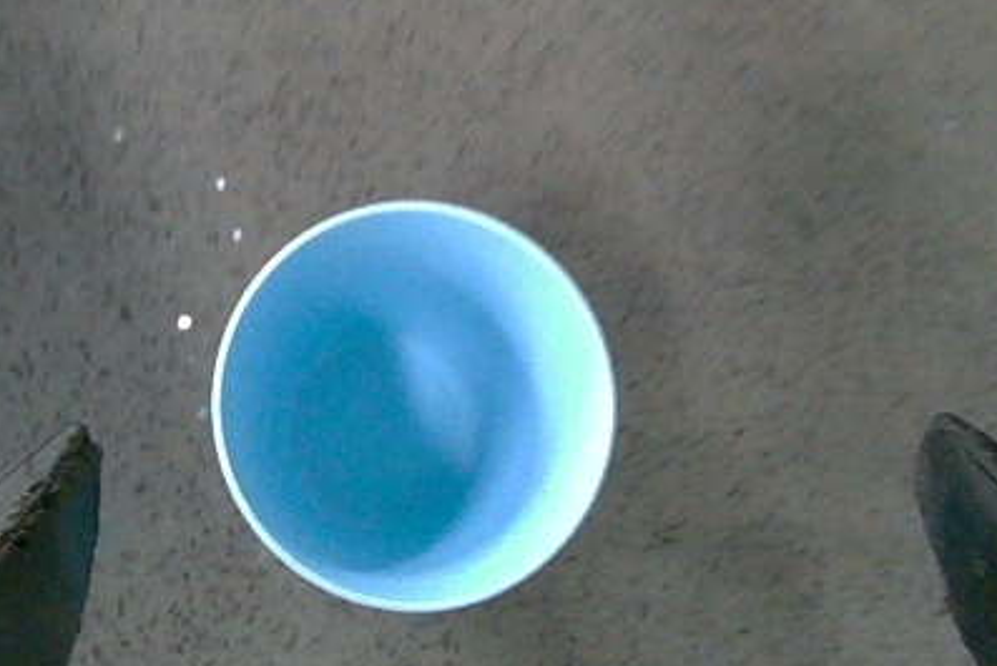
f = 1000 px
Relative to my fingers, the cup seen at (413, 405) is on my left.
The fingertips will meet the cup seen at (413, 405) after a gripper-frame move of 1.1 cm to the left, 11.6 cm down and 14.2 cm forward.
